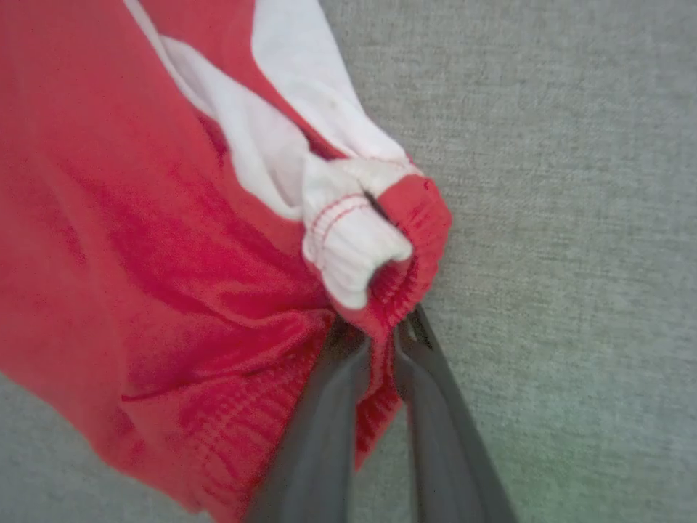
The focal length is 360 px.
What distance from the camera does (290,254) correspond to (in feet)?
0.331

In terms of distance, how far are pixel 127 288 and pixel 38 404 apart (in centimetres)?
7.0

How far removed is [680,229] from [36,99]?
0.187 meters

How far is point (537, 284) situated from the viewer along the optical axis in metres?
0.088

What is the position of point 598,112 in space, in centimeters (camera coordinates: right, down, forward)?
(6.4, -3.8, 8.7)

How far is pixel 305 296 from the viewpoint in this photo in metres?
0.102

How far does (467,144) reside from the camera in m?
0.093

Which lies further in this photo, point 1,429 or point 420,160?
point 1,429

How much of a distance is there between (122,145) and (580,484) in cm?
15.8

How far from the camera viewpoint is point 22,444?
13.5 centimetres

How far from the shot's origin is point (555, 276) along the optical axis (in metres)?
0.087

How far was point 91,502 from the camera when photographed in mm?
126

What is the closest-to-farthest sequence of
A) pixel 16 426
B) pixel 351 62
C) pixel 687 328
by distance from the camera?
pixel 687 328 < pixel 351 62 < pixel 16 426

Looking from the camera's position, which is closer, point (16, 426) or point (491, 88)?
point (491, 88)

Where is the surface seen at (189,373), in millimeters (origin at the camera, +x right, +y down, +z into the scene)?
(-47, 33, 108)

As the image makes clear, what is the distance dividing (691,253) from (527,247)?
38 millimetres

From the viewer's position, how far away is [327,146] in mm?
98

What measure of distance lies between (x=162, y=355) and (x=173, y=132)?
6.6 centimetres

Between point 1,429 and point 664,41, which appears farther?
point 1,429

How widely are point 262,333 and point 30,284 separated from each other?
7.8 centimetres

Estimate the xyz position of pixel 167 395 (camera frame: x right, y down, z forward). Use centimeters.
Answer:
(-5.1, 3.8, 10.3)

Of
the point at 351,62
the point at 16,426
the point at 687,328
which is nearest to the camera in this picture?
the point at 687,328

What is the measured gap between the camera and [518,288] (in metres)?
0.089
